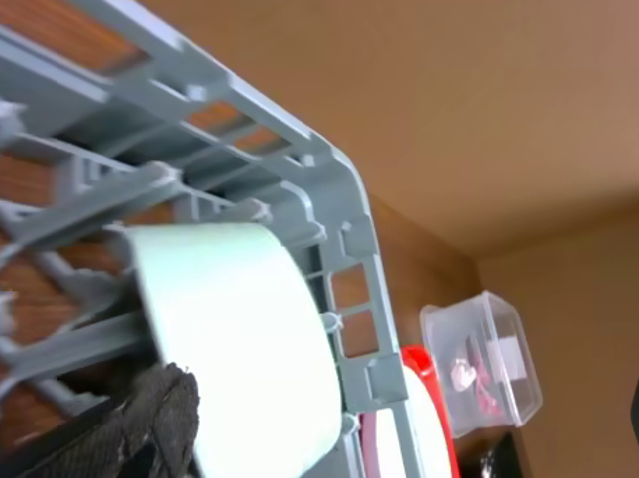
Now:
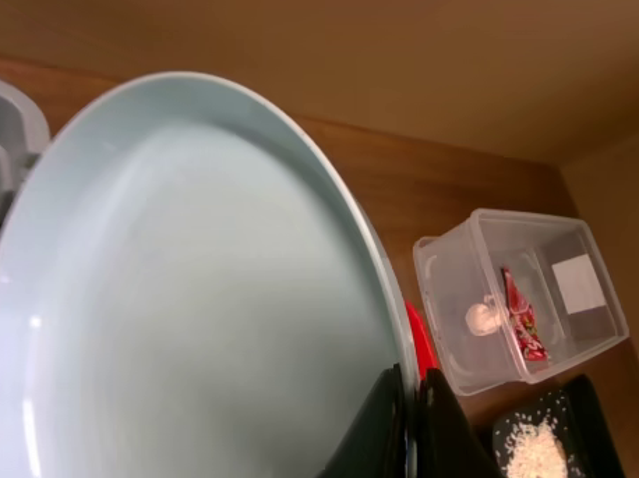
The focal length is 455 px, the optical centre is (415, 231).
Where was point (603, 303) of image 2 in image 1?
[524, 376]
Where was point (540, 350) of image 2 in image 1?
[495, 406]
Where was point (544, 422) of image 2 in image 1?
[486, 468]
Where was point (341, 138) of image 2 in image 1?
[383, 215]
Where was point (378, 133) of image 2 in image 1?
[398, 214]
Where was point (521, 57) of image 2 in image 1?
[516, 187]
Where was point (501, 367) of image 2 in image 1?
[496, 412]
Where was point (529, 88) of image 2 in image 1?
[504, 205]
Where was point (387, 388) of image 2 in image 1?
on the gripper
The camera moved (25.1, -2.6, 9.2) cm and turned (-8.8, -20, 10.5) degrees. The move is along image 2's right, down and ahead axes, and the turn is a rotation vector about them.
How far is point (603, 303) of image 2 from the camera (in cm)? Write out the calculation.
Same point in image 1: (524, 376)
Lens distortion: small
With the camera's turn undone = (524, 376) rotated by (8.8, 20, -10.5) degrees = (731, 279)
Shift in x = 731 - 603 = 128 px
Pixels from centre = 731 - 415 = 316 px
Depth = (focal length * move right - pixels from centre * move ahead) / shift = (455 * 25.1 - 316 * 9.2) / 128 = (11420.5 - 2907.2) / 128 = 8513.3 / 128 = 66.5 cm
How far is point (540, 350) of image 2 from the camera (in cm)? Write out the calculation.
Same point in image 1: (495, 406)
Lens distortion: small
With the camera's turn undone = (495, 406) rotated by (8.8, 20, -10.5) degrees = (697, 314)
Shift in x = 697 - 540 = 157 px
Pixels from centre = 697 - 415 = 282 px
Depth = (focal length * move right - pixels from centre * move ahead) / shift = (455 * 25.1 - 282 * 9.2) / 157 = (11420.5 - 2594.4) / 157 = 8826.1 / 157 = 56.2 cm
